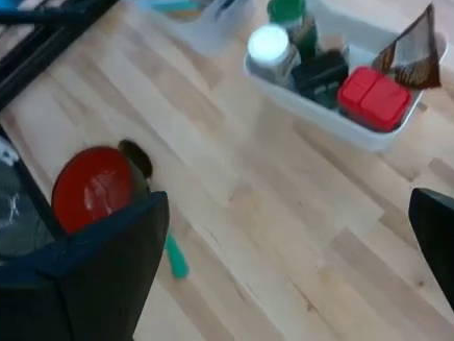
If the brown packet at (413, 50) were reflected across the gripper in the camera view, which side of the gripper would it end up on, left or right?
Options: left | right
left
To keep clear of the brown packet at (413, 50), which way should the gripper head, right or left, from the camera's view?
Options: left | right
left
